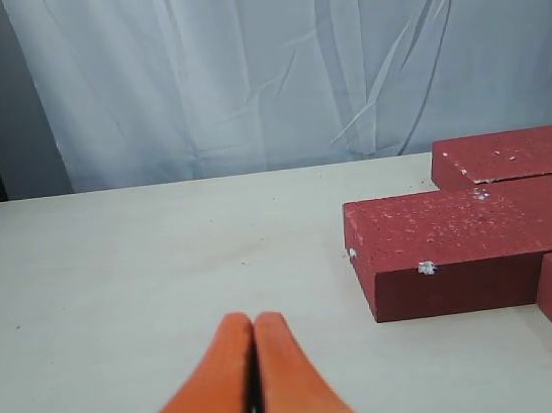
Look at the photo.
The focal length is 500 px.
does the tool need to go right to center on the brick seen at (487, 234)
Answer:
Yep.
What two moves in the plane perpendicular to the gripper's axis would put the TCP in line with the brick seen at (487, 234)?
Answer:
You'd move 0.190 meters to the right and 0.080 meters down.
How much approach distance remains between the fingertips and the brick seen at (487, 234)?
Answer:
Roughly 0.270 meters ahead of the tips.
